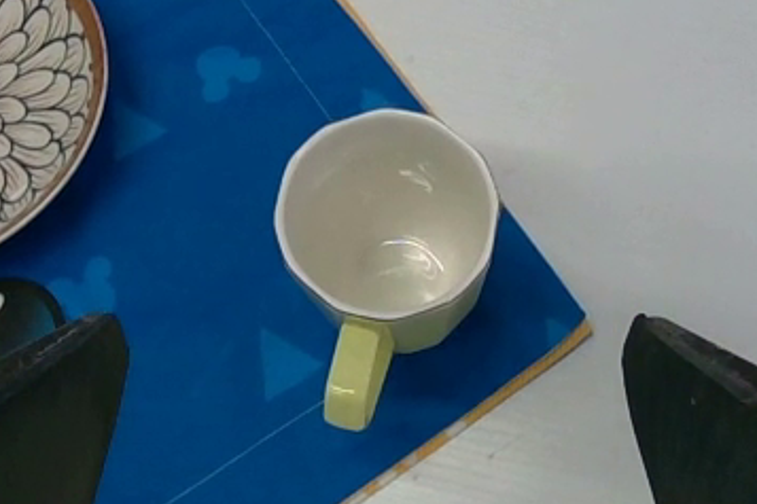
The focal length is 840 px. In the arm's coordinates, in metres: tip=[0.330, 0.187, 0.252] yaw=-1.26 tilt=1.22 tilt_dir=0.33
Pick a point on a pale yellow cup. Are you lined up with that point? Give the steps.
Pale yellow cup: pixel (386, 202)
Going straight down, the gripper lands at: (414, 454)
Gap right in the picture ≈ -0.008 m
Gap up in the picture ≈ 0.100 m
Picture right, in the arm's axes = (cos(yaw), sin(yaw)) = (cos(-1.26), sin(-1.26)) = (0.306, -0.952)
Picture up, in the arm's axes = (-sin(yaw), cos(yaw)) = (0.952, 0.306)
Move = gap right × picture right + gap up × picture up = -0.008 × (0.306, -0.952) + 0.100 × (0.952, 0.306) = (0.093, 0.038) m
New position = tip + move = (0.330, 0.187) + (0.093, 0.038) = (0.423, 0.225) m
Distance to move = √(0.093² + 0.038²) = 0.100 m
Lined up (within 0.02 m)? 0.100 ≥ 0.02, so no
